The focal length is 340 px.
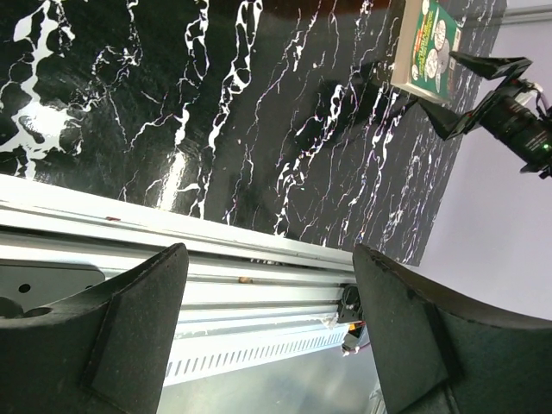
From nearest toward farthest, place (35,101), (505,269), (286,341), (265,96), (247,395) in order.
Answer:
(35,101) → (265,96) → (247,395) → (286,341) → (505,269)

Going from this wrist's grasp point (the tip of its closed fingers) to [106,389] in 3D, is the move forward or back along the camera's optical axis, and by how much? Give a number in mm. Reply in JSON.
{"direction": "back", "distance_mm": 73}

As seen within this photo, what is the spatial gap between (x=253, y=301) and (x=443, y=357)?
13.45 inches

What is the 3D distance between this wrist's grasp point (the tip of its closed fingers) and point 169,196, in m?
0.165

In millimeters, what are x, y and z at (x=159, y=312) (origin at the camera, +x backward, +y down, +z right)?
(-112, 34, -39)

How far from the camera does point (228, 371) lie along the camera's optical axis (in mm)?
397

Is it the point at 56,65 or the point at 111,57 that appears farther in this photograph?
the point at 111,57

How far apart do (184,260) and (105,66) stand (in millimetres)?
162

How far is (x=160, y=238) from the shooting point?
294mm

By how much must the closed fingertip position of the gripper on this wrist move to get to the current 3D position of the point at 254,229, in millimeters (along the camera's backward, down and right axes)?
(-223, 2, -23)

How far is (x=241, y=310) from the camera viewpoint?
38.8 cm

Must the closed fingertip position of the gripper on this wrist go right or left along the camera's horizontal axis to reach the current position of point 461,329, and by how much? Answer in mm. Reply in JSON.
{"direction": "right", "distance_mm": 39}

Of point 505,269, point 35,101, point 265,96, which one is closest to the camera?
point 35,101

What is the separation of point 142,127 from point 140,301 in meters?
0.191

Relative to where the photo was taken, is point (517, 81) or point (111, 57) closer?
point (111, 57)

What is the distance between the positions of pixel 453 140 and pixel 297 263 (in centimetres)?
58.0

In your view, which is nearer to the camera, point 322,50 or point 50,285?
point 50,285

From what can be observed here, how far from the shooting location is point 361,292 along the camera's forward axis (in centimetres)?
14.0

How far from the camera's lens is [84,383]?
0.068m

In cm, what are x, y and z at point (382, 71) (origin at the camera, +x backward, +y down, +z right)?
(-48.2, -20.1, 15.2)

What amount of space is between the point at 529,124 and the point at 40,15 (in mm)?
581

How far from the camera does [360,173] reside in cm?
51.3

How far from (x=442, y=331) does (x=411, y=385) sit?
2.6 cm

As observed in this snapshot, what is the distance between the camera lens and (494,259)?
784 millimetres

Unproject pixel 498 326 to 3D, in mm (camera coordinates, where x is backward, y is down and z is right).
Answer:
(-60, 21, 40)

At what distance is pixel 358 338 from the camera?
654 millimetres

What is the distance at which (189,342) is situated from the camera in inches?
13.38
